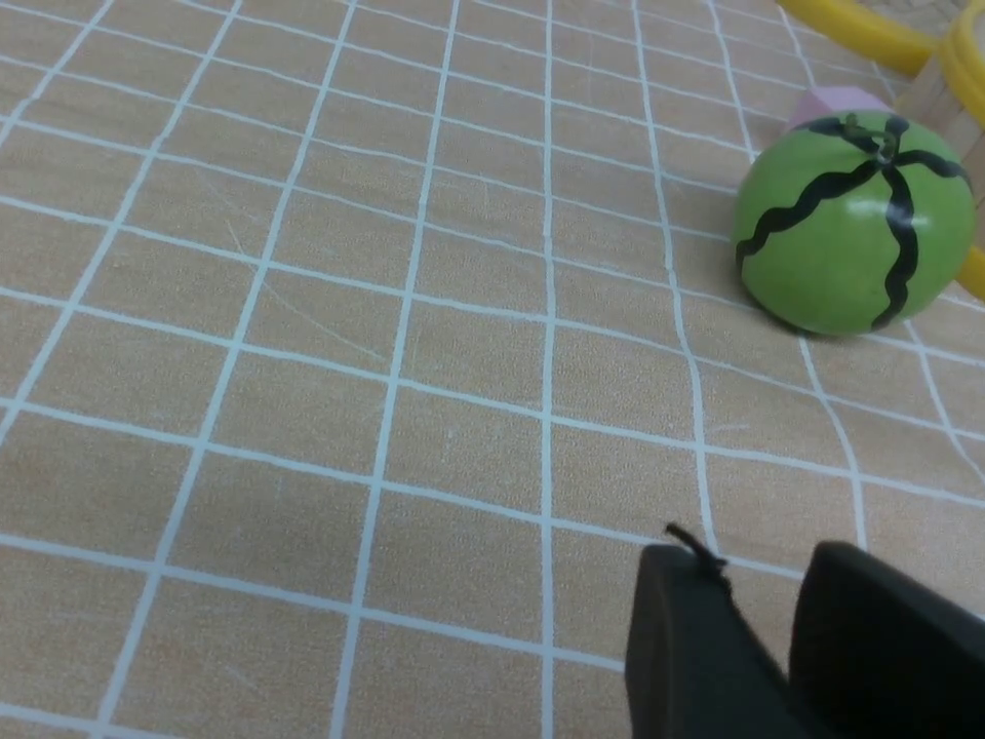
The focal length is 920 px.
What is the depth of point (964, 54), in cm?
39.4
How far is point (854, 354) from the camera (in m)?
0.337
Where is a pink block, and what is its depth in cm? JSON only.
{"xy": [819, 99], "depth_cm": 40.6}
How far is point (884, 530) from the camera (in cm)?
27.8
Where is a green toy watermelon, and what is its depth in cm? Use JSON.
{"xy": [855, 219], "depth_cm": 29.0}
